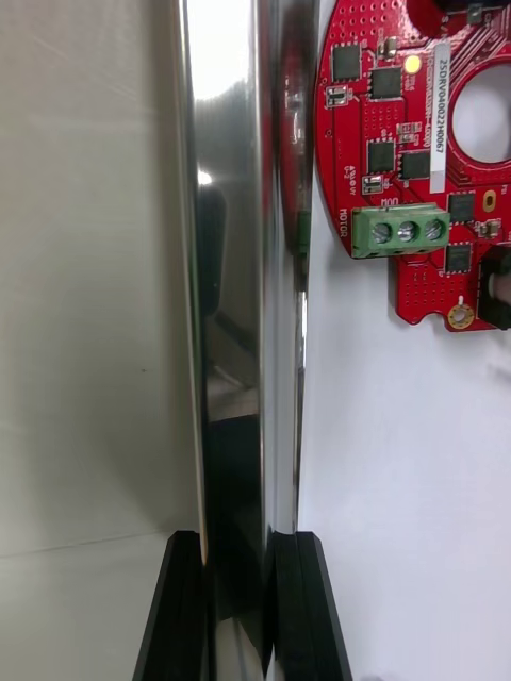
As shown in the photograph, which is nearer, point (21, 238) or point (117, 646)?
point (21, 238)

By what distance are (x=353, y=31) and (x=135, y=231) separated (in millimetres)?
64

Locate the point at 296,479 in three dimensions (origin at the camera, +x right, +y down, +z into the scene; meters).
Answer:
(0.014, 0.038, 0.114)

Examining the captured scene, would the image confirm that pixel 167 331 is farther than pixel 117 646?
No

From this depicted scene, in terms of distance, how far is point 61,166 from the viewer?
3.24 inches

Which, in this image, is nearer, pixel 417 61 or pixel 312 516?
pixel 417 61

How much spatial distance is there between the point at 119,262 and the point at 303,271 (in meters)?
0.043

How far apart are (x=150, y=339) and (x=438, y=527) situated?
0.101 meters

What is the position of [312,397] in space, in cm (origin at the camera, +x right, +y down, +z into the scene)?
(1.7, 1.5, 11.0)

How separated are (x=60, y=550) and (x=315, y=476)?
0.068m

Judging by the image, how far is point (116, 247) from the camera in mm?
88

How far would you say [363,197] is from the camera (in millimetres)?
97

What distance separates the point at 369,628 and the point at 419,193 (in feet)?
0.424

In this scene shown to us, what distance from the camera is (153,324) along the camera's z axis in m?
0.093

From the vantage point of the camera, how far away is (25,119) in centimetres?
7.9

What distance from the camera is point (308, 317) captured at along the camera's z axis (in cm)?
10.5

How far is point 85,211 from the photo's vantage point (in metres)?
0.085

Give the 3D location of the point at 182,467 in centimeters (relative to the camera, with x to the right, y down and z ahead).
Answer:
(-1.6, 3.1, 10.4)

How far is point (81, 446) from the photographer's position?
9.8 centimetres

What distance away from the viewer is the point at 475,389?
11.4 centimetres

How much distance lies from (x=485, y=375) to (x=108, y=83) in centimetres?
11.3
